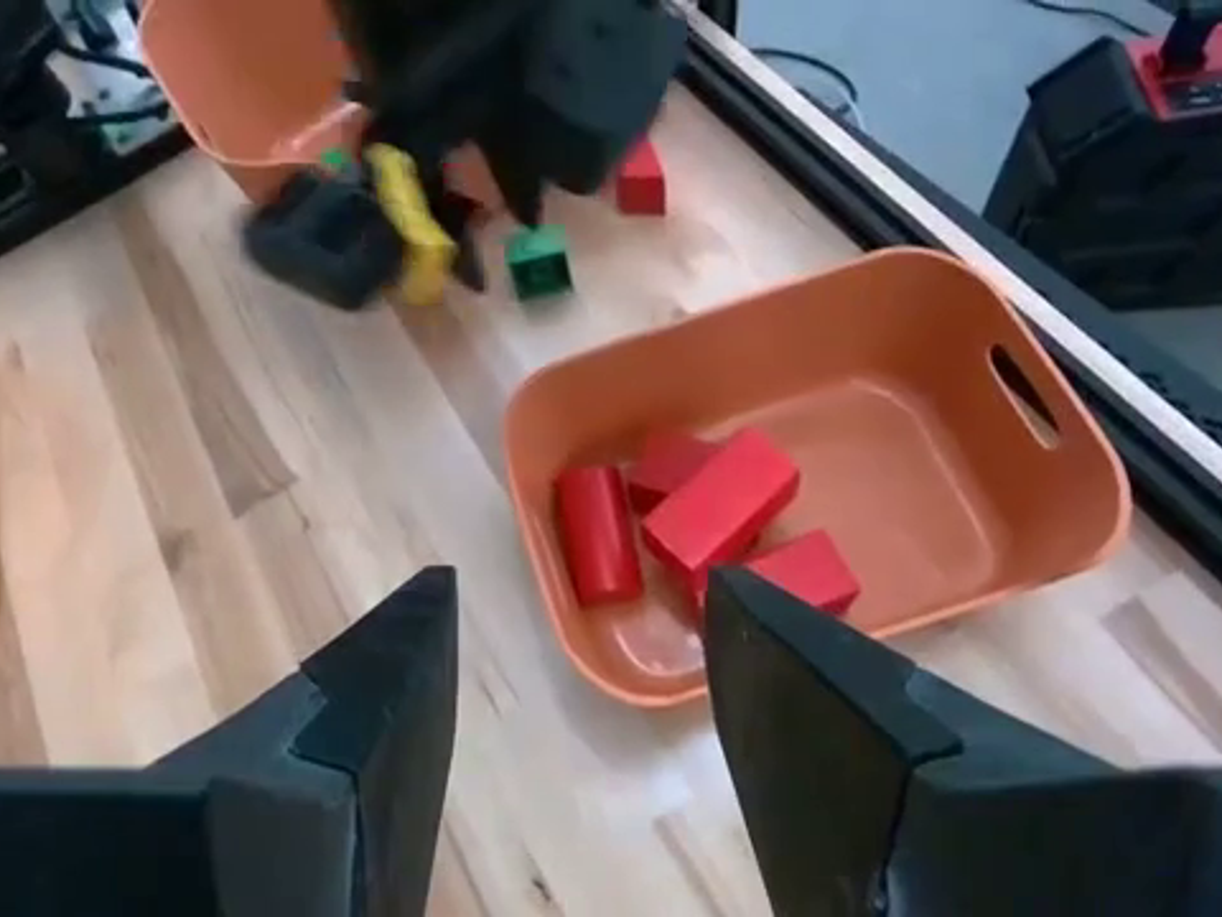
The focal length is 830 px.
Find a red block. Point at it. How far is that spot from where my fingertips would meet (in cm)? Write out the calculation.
Where the fingertips would meet: at (574, 604), depth ≈ 10.9 cm
Red block: at (589, 487), depth ≈ 36.7 cm
Forward = object depth − fingertip depth = 36.7 − 10.9 = 25.8 cm
Right of the fingertips ≈ 3.2 cm
Down from the fingertips ≈ -0.8 cm
Straight-line distance = √(forward² + right² + down²) = √(25.8² + 3.2² + (-0.8)²) = 26.0 cm
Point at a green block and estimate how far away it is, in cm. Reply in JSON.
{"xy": [538, 258], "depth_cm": 44.0}
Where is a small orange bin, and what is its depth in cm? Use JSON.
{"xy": [877, 360], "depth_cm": 38.2}
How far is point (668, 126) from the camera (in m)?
0.496
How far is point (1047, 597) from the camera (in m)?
0.342
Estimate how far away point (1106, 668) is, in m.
0.326
